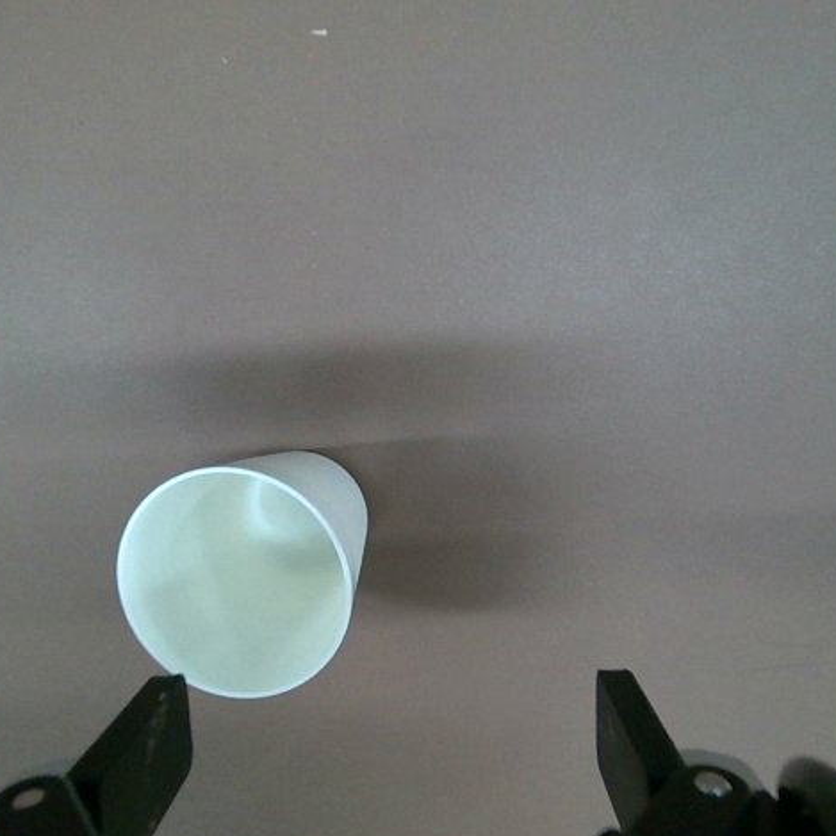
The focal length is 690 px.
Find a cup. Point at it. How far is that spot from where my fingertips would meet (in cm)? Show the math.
Where the fingertips would meet: at (392, 681), depth ~ 16.4 cm
Cup: at (241, 553), depth ~ 27.4 cm
Ahead = object depth - fingertip depth = 27.4 - 16.4 = 11.0 cm
Right of the fingertips ~ -6.7 cm
Down from the fingertips ~ -1.1 cm
Distance = sqrt(ahead**2 + right**2 + down**2) = sqrt(11.0**2 + (-6.7)**2 + (-1.1)**2) = 12.9 cm
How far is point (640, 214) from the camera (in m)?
0.255
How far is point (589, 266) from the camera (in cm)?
25.9
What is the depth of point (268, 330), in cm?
27.5
